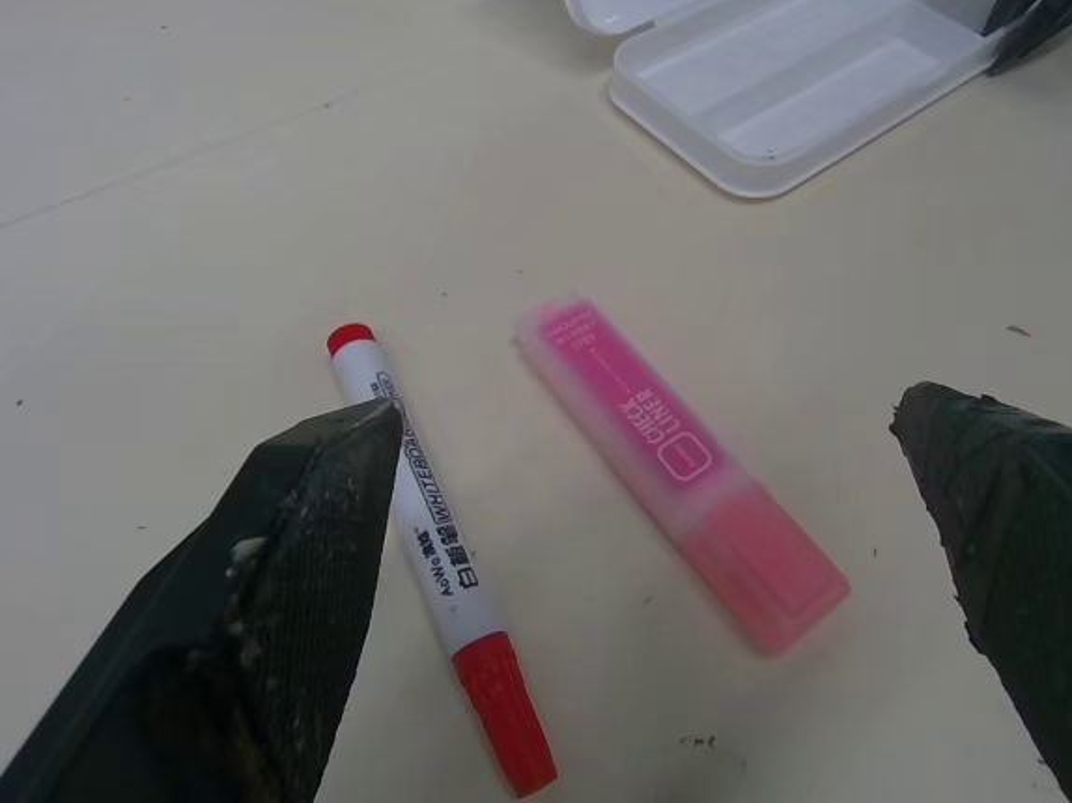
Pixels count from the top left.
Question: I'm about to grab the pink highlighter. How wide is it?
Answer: Around 0.9 in.

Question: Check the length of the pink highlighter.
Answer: Around 4.3 in.

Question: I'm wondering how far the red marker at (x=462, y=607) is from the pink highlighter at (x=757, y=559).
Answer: Around 2.7 in.

